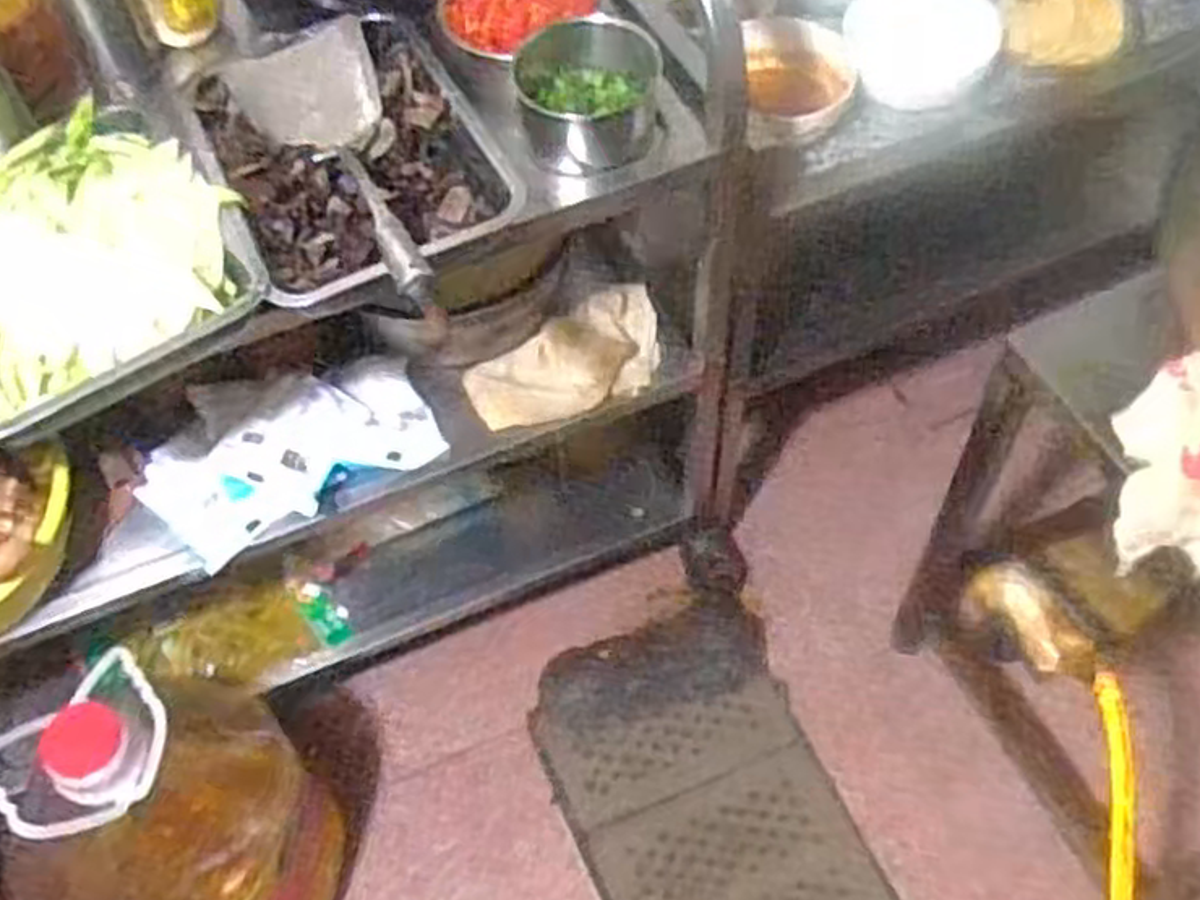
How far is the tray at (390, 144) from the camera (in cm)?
92.9
